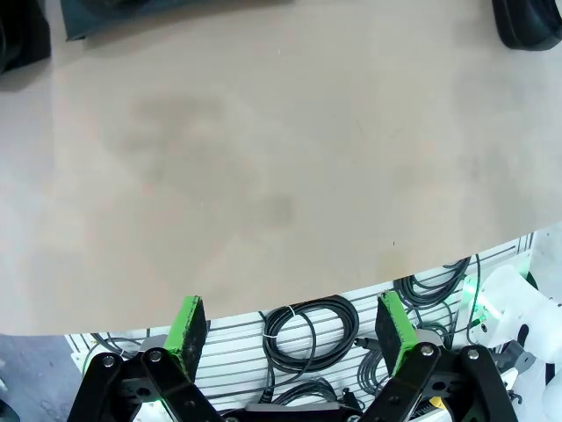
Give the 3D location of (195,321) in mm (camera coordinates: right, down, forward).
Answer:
(-35, 43, 122)

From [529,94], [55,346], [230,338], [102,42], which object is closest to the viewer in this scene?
[102,42]

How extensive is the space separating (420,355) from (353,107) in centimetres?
27.0

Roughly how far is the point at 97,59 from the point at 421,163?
36.9 cm

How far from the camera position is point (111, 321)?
1.120 feet

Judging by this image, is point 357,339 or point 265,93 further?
point 357,339

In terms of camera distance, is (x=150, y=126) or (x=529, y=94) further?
(x=529, y=94)

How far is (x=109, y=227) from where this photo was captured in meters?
0.307

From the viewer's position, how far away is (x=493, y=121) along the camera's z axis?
1.104 feet

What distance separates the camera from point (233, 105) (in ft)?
0.954

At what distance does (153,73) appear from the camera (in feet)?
0.880

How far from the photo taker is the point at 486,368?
0.252ft

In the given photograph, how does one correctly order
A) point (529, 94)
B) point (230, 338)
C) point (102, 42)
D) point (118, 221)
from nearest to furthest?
1. point (102, 42)
2. point (118, 221)
3. point (529, 94)
4. point (230, 338)

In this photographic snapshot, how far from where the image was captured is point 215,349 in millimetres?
546

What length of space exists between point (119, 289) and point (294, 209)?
222mm

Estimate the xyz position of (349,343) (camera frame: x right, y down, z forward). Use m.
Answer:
(0.133, 0.247, 0.567)

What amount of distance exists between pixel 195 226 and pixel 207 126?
10.3 centimetres

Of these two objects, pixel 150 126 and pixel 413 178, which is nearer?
pixel 150 126

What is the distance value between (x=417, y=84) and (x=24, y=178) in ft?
1.493

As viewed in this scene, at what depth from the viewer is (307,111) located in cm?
30.3

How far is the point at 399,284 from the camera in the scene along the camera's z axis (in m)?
0.554

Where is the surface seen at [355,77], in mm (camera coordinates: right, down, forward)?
(76, -140, 298)

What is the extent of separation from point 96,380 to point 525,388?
1818 mm
